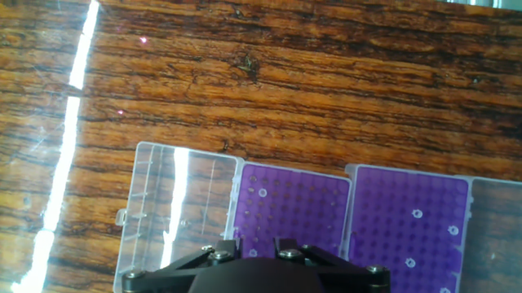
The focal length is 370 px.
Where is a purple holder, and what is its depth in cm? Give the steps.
Pixel: (292, 202)
Opposite edges: (236, 209), (345, 221)
Span in pixels = √((345 − 236)² + (221 − 209)²) = 110 px
Actual span ≈ 8.0 cm
Depth = focal length × actual span ÷ span in pixels = 370 × 8.0 ÷ 110 = 26.9 cm
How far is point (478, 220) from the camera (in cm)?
30.6
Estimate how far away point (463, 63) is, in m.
0.311
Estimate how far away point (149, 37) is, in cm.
32.0
